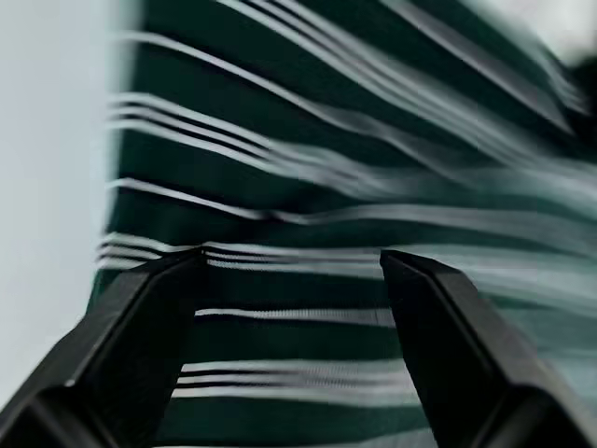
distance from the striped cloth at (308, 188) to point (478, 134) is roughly 9.5 centimeters
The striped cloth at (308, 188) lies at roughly 10.4 centimeters from the camera.
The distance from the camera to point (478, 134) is 13.7 centimeters.
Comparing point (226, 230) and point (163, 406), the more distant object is point (226, 230).
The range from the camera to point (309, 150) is 10.6 centimeters.
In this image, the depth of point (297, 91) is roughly 10.7 centimeters.
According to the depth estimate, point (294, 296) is 10.1 centimeters from the camera.
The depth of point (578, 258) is 14.6 centimeters.
